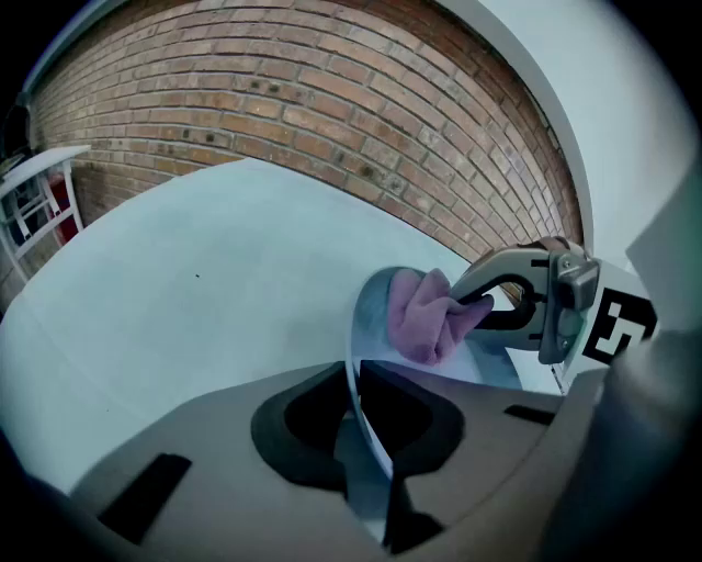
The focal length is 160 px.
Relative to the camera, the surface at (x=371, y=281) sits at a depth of 149 mm.
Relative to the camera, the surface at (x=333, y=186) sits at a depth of 455 mm.
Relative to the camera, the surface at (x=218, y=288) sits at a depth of 114 mm.
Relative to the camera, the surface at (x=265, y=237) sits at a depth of 180 mm.
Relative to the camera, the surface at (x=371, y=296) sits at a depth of 150 mm.
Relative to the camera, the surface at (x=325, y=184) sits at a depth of 436 mm.
